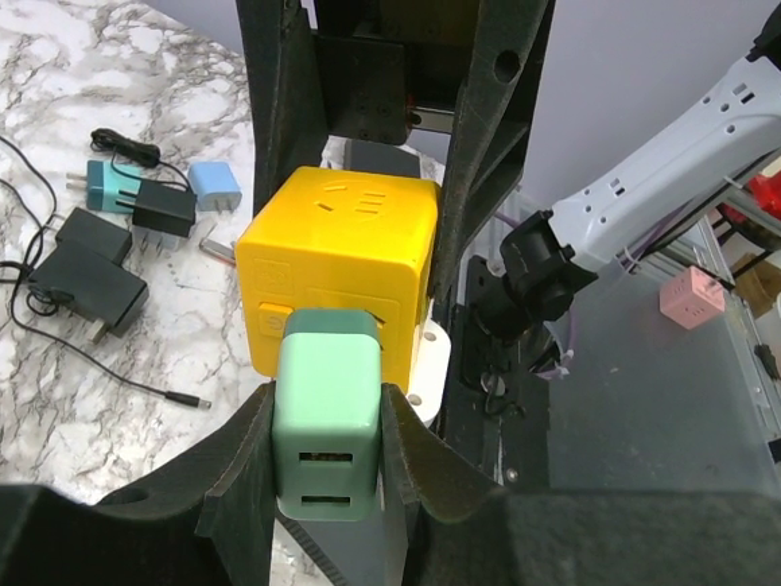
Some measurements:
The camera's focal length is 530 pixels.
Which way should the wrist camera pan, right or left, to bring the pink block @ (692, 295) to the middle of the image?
right
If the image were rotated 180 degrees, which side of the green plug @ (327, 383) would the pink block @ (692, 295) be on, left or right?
left
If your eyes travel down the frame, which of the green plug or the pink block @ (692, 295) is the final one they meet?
the green plug
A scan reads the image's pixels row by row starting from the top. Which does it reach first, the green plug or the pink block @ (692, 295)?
the pink block
